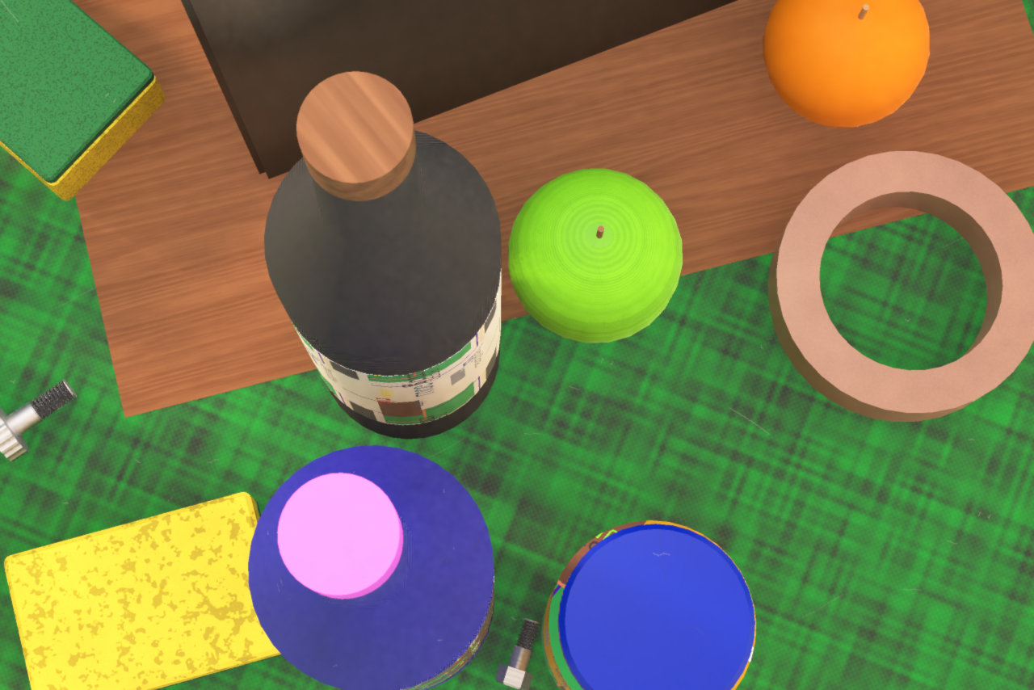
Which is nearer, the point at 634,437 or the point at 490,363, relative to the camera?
the point at 490,363

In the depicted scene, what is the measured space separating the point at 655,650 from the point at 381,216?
19.5 centimetres

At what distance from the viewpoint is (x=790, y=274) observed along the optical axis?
737 millimetres

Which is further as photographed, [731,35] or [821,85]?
[731,35]

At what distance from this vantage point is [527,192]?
768 millimetres

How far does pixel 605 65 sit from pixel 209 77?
173mm

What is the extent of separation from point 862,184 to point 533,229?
0.474 ft

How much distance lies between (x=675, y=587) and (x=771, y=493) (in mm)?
151

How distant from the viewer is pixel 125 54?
743 mm

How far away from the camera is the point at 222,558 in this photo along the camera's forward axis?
71.2 centimetres

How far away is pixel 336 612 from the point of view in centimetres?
50.1

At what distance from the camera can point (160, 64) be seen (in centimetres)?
77.7

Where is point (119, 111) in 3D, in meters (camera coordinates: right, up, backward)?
(-0.165, 0.097, -0.740)

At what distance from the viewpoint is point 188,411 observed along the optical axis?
74.8 cm

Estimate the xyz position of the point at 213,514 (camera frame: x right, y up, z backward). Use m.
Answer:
(-0.122, -0.068, -0.715)

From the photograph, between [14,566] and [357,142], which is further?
[14,566]

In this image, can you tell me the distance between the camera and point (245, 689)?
0.726 m
